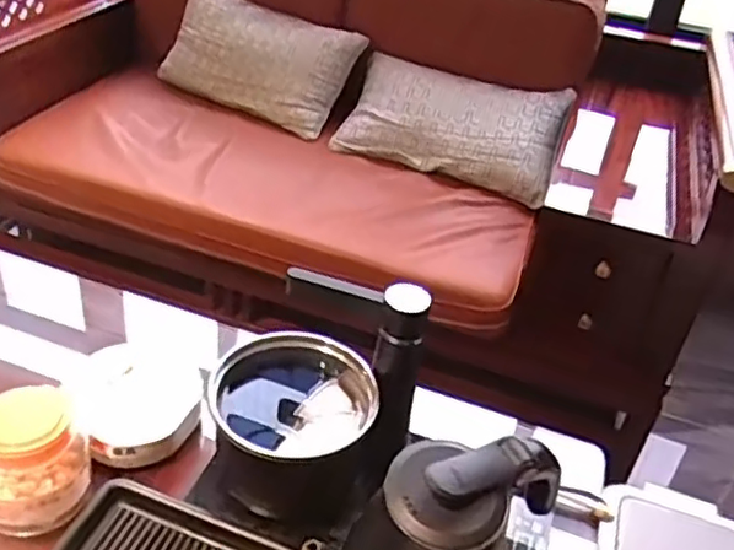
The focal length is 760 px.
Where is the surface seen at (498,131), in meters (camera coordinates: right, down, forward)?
(0.269, -0.294, 1.546)

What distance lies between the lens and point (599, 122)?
1.766m

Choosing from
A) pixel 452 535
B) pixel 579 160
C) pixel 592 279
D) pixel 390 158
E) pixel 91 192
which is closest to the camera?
pixel 452 535

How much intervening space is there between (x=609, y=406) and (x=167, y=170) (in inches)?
38.31

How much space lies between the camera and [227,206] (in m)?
1.527

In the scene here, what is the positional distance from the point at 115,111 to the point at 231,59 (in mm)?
288

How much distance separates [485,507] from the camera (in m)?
0.607

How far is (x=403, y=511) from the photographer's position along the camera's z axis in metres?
0.610

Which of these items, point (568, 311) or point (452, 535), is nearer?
point (452, 535)

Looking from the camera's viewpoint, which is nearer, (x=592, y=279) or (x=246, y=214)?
(x=592, y=279)

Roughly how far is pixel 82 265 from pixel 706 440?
1.395 meters

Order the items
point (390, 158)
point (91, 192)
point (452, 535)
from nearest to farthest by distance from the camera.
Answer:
point (452, 535) → point (91, 192) → point (390, 158)

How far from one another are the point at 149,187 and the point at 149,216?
0.131 metres

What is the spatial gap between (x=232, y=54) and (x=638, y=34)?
0.922 metres

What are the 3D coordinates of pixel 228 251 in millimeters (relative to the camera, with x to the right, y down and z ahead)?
(-265, -47, 1439)

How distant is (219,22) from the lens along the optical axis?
1620 millimetres

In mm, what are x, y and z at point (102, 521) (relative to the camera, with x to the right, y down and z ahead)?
(-265, 245, 757)

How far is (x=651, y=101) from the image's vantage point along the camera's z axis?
1.733 metres

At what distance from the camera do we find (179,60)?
170.0 centimetres

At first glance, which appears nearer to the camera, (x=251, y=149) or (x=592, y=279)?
(x=592, y=279)

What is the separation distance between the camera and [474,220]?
58.29 inches

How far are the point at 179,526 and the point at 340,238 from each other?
0.819 meters

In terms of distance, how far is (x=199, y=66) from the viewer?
166.5 centimetres
